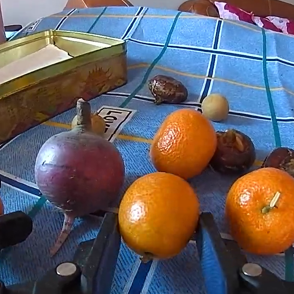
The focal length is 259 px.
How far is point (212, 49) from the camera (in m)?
0.369
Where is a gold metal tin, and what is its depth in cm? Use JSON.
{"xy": [18, 98], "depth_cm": 20.2}
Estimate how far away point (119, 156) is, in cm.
14.2
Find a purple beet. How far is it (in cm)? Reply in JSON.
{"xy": [80, 174], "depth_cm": 12.4}
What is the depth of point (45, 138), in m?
0.210
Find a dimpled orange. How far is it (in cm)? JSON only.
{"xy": [158, 215], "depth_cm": 10.2}
